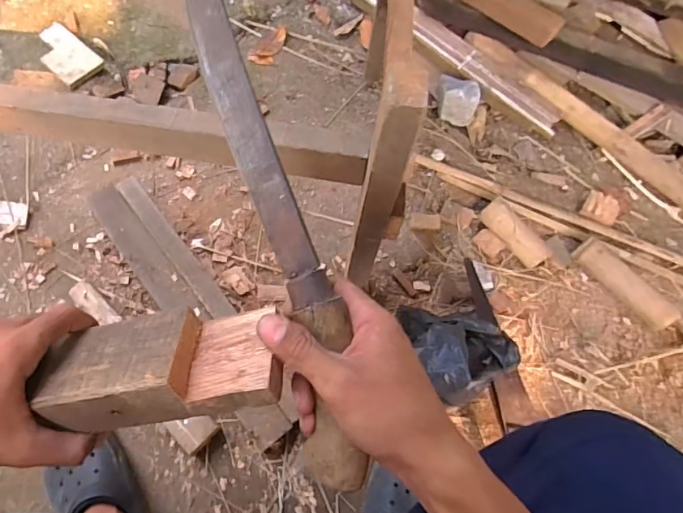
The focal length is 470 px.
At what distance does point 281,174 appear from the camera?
0.30 metres

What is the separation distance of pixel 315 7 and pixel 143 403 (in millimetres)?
1115

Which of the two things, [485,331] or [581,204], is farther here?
[581,204]

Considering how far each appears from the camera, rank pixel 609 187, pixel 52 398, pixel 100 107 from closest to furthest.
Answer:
pixel 52 398, pixel 100 107, pixel 609 187

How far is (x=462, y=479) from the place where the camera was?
0.26m

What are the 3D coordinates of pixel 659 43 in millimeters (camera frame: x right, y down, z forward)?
(630, -430, 1074)

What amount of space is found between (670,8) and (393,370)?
1.10m

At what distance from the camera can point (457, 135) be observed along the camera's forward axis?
103.5cm

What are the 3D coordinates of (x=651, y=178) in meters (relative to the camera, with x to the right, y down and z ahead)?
(0.580, -0.149, 1.008)

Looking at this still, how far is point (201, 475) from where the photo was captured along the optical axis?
71.2 cm

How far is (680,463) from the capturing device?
372 millimetres

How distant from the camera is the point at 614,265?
35.76 inches

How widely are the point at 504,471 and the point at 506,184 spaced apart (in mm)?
708

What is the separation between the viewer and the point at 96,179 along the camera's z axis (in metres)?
0.89

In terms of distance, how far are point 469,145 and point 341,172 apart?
0.52 meters

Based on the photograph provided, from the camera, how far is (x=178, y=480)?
2.308 feet

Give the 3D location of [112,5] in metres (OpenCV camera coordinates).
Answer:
(-0.563, -0.615, 1.091)

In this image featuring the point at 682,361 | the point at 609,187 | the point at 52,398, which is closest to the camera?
the point at 52,398

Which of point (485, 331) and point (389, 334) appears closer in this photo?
point (389, 334)

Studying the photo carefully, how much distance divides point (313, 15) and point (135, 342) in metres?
1.05

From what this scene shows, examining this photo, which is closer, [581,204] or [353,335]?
[353,335]

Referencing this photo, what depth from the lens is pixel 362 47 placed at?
1.10m

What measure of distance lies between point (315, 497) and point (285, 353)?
56.2 centimetres
